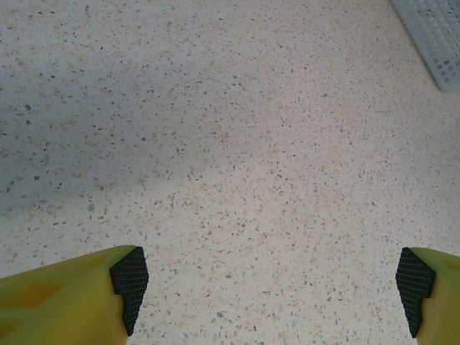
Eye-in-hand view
**Question:** What left-right shift would put the TCP in line with the white basket at pixel column 459, row 18 in inches? A rough figure will do.
**Answer:** right by 9 inches

**Question:** Ignoring left-right and up-down, how far ahead of the fingers along the tool axis is the white basket at pixel column 459, row 18 in inches? A rough figure will do.
**Answer:** 14 inches

